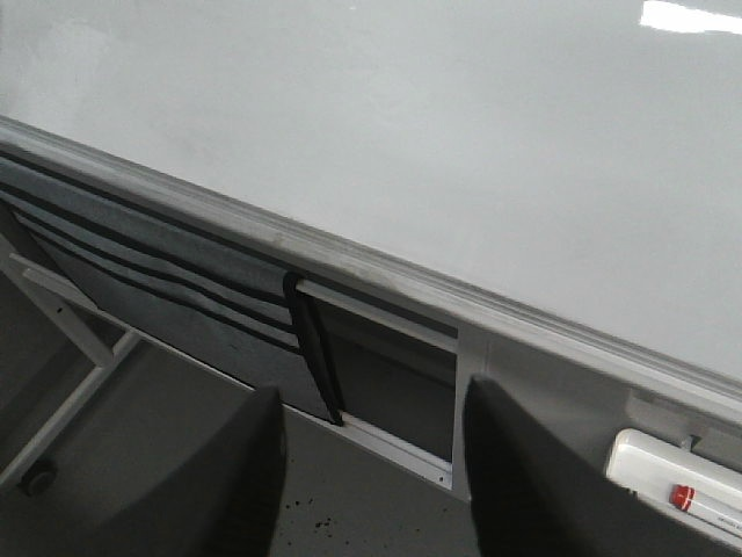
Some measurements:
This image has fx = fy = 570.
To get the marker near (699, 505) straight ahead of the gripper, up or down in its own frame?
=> Down
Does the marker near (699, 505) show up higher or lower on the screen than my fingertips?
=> Lower
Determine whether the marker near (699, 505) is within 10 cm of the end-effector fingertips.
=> No
